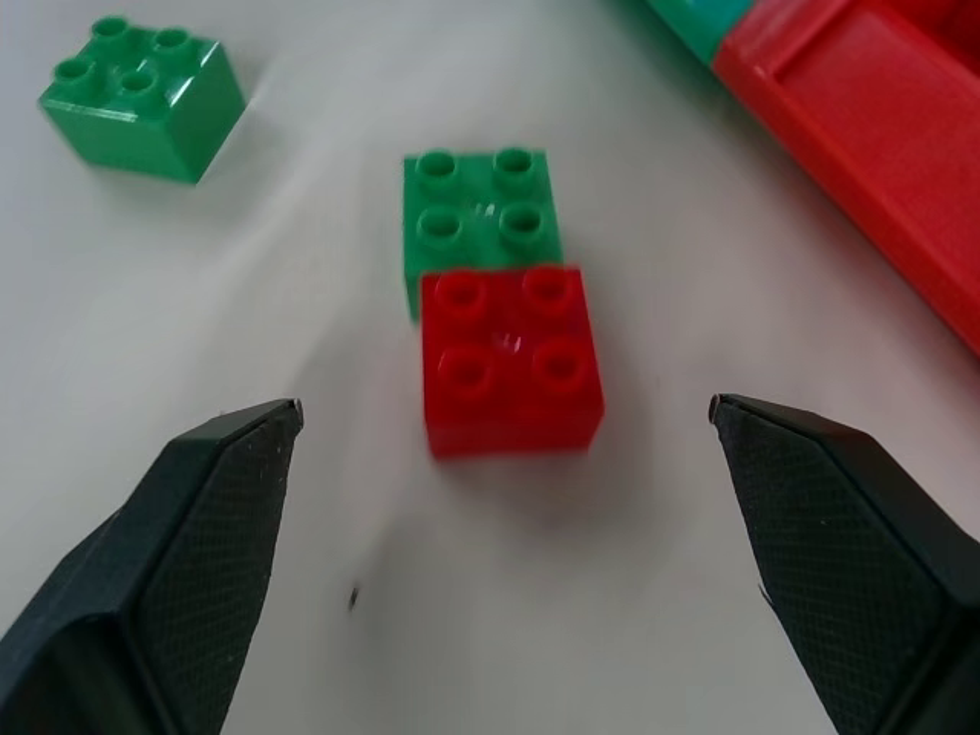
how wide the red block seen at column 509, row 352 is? 30 mm
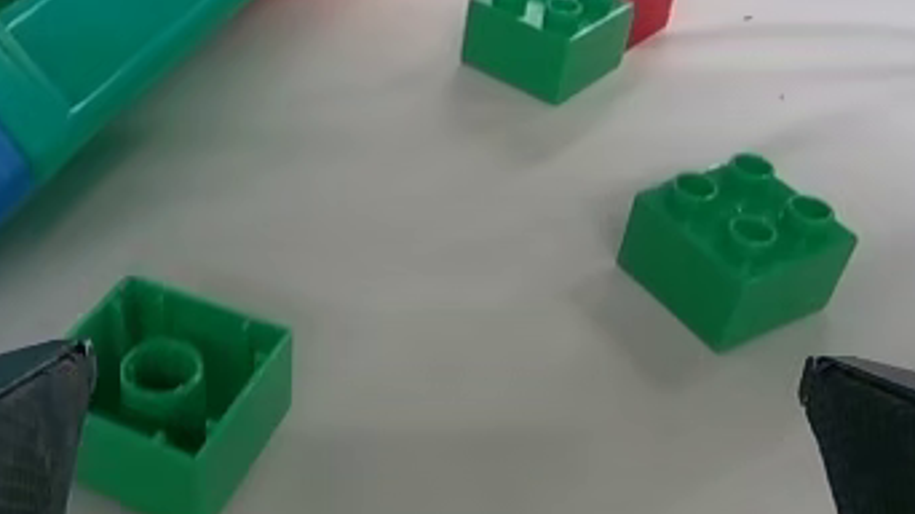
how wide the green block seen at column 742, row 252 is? 40 mm
